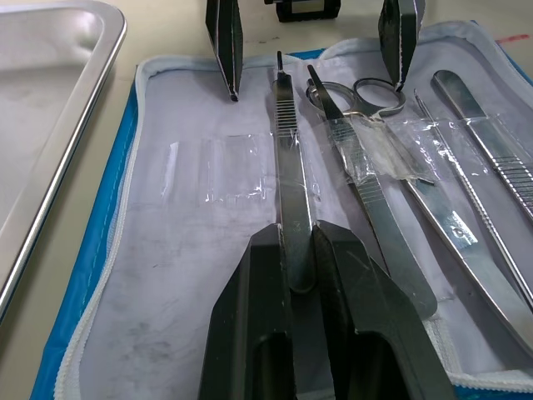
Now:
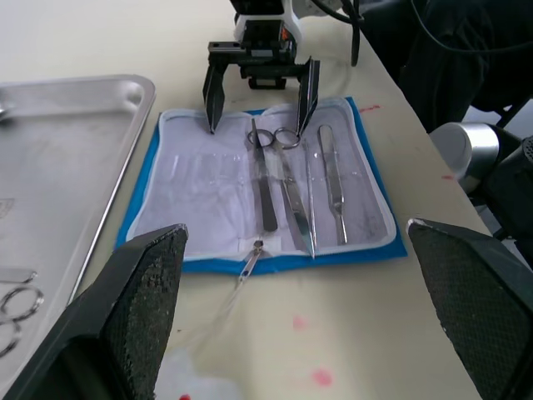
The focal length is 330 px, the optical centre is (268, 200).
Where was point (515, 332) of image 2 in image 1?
on the gripper
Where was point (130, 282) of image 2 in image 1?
on the gripper
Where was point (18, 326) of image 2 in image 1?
out of view
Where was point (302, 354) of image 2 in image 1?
out of view
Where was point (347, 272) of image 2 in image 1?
out of view
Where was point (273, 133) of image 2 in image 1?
[352, 89]
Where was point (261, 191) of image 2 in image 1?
[365, 210]
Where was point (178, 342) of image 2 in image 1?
out of view
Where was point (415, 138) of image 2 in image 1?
out of view
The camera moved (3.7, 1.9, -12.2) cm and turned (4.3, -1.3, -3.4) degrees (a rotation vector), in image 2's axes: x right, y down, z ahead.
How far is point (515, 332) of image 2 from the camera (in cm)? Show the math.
Same point in image 1: it moves with the camera, so can't triangulate
Estimated depth ≈ 5.9 cm
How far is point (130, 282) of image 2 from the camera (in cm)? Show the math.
Same point in image 1: it moves with the camera, so can't triangulate
Estimated depth ≈ 6.4 cm
